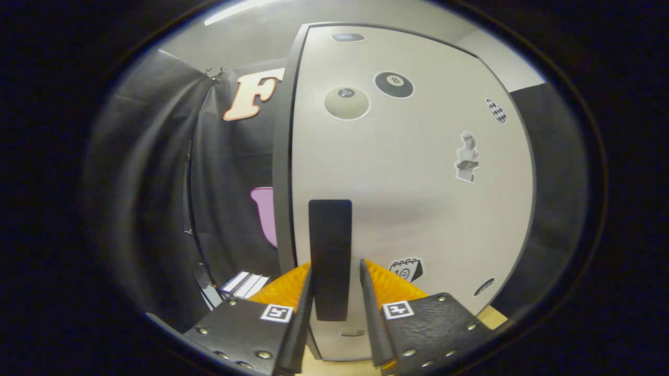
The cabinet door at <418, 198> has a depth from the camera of 0.144 meters.
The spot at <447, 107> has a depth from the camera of 0.135 meters.
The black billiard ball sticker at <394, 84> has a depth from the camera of 0.139 meters.
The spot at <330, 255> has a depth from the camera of 0.123 meters.
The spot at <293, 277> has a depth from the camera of 0.104 meters.
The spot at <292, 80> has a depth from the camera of 0.142 meters.
